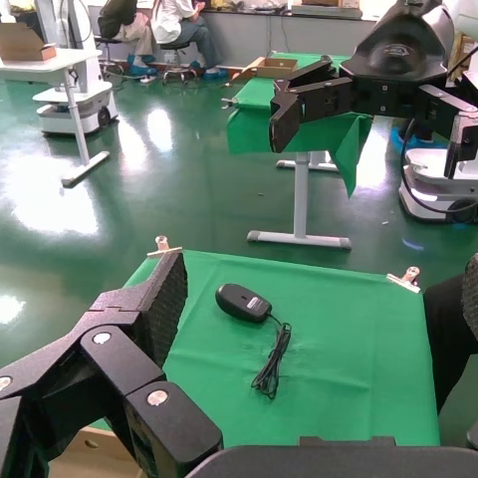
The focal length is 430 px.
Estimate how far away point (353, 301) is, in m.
0.850
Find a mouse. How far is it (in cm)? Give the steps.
Location: (243, 302)
Endpoints: (216, 290), (267, 316)
Size in the image = √((267 − 216)² + (316 − 290)²) = 57 px
Physical size ≈ 10.9 cm
Depth = focal length × physical size ÷ size in the image = 430 × 10.9 ÷ 57 = 82.2 cm
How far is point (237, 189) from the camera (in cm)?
312.6
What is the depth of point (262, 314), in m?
0.779
